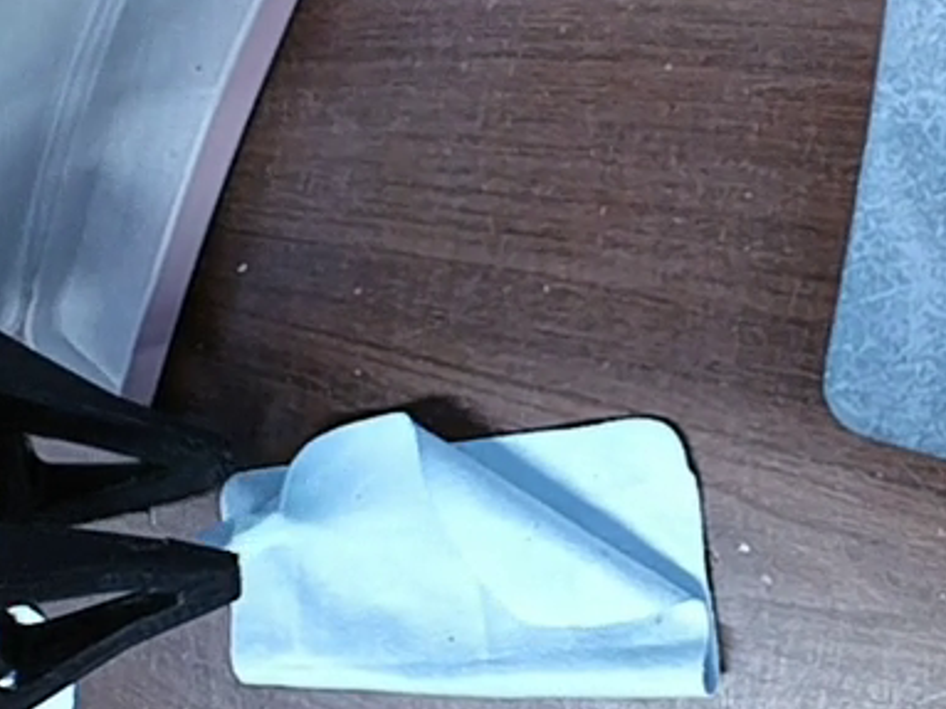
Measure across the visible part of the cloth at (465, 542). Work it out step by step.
True size ~ 5.9 cm
Opposite edges: (462, 695), (467, 443)
Apparent size = sqrt((467 - 462)**2 + (695 - 443)**2) = 252 px
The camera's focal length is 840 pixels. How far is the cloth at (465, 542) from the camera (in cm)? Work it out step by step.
Depth = focal length * true size / apparent size = 840 * 5.9 / 252 = 19.7 cm
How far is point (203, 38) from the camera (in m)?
0.217
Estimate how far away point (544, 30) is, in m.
0.174
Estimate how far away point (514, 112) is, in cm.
17.9
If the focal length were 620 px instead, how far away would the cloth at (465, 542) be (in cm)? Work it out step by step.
Depth = focal length * true size / apparent size = 620 * 5.9 / 252 = 14.5 cm
